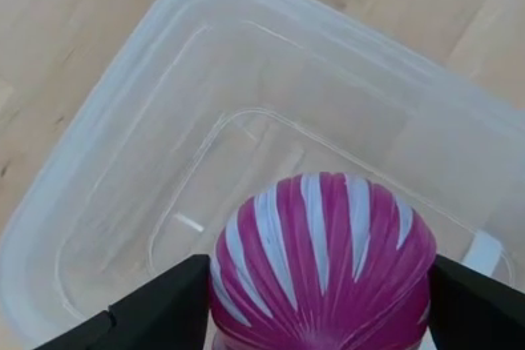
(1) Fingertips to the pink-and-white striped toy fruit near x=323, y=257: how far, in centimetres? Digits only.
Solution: 2.2
